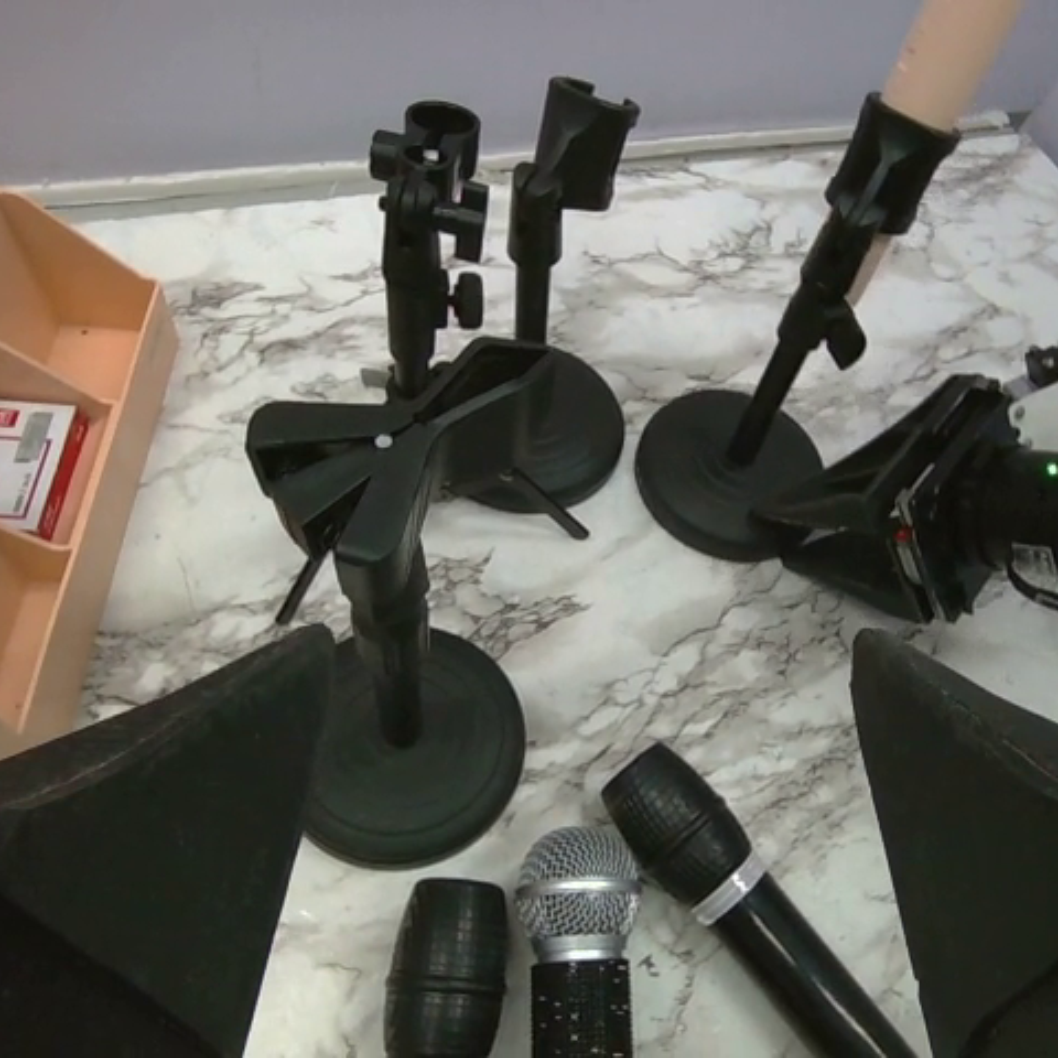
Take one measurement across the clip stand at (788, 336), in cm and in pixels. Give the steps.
Real size ≈ 23.0 cm
Edge pixels: (685, 543), (900, 114)
Apparent size = √((900 − 685)² + (543 − 114)²) = 480 px
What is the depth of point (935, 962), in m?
0.110
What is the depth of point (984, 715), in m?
0.102
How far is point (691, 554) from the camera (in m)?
0.476
